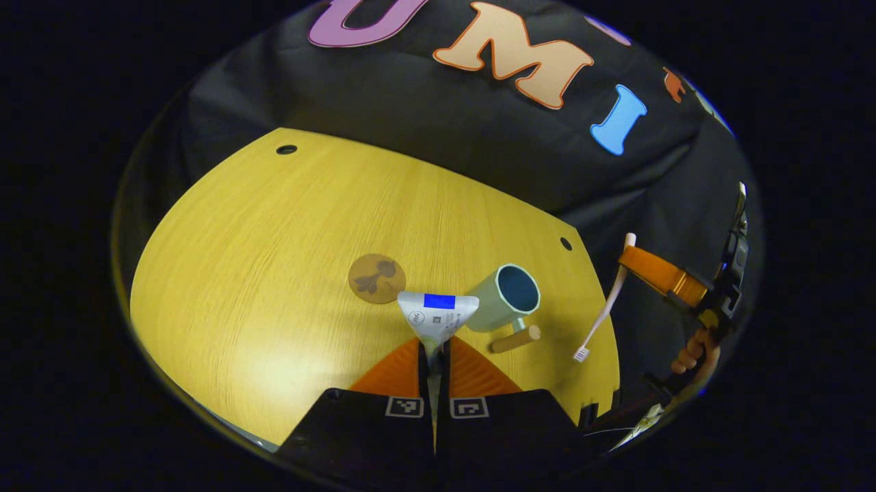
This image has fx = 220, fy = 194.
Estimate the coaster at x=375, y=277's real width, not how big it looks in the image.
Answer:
It's about 83 millimeters across.
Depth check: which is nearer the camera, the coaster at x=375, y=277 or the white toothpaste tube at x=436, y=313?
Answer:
That's the white toothpaste tube.
